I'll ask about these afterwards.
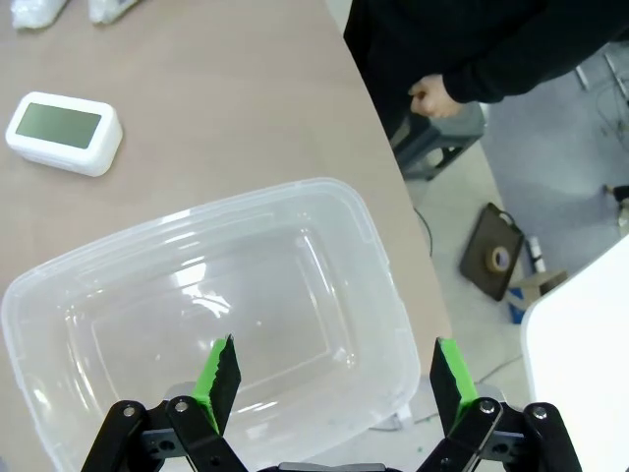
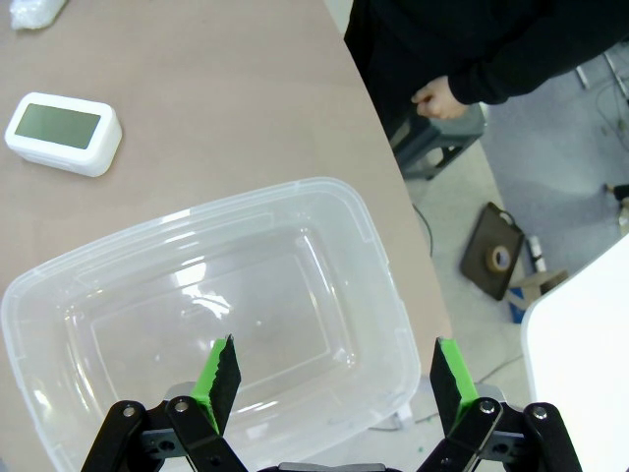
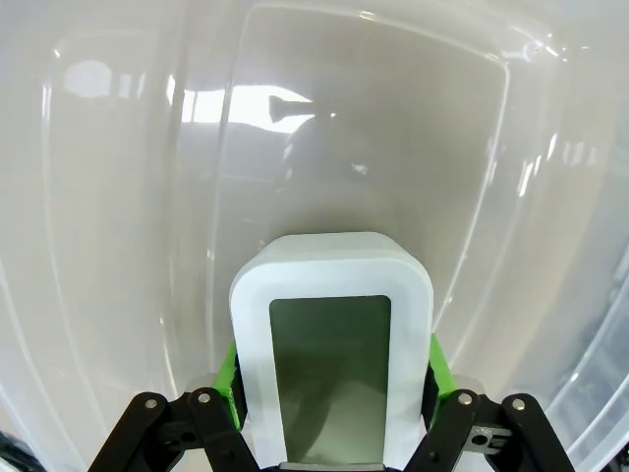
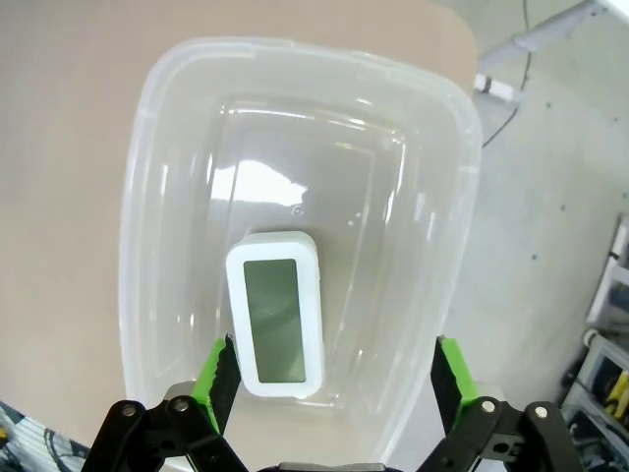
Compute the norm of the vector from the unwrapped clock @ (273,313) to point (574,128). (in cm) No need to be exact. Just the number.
144
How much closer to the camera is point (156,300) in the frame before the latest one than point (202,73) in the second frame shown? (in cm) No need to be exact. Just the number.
22
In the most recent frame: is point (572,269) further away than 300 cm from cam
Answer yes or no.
No
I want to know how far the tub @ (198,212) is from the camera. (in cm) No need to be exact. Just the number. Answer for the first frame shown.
26
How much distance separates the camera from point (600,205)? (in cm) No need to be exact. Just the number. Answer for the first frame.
186
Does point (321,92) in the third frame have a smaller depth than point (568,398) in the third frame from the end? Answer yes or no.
Yes
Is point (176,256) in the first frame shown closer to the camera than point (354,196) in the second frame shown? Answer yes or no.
No
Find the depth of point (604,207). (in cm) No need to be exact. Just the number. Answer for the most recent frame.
115
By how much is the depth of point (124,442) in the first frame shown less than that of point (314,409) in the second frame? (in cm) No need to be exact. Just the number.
27
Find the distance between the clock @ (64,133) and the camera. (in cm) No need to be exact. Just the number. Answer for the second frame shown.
29
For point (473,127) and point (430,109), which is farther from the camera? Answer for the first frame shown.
point (473,127)
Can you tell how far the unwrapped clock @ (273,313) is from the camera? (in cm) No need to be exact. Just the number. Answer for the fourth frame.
26
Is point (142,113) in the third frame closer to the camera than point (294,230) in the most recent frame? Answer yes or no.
Yes
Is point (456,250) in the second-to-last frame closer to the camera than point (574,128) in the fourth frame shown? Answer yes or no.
Yes
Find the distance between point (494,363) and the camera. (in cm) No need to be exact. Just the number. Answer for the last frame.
129
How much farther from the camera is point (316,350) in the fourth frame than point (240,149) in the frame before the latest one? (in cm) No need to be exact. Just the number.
13
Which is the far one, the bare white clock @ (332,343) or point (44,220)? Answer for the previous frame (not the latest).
point (44,220)
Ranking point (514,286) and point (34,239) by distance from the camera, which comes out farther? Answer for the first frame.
point (514,286)
